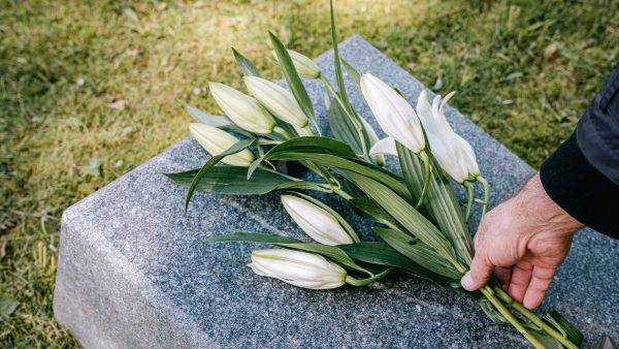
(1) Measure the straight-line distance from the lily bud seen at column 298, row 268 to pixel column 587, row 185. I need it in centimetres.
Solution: about 30.1cm
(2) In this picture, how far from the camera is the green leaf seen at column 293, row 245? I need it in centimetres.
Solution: about 99.2cm
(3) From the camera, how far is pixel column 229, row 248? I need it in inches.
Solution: about 42.9in
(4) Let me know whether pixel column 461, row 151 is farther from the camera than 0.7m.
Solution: yes
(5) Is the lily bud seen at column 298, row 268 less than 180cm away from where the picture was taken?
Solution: yes
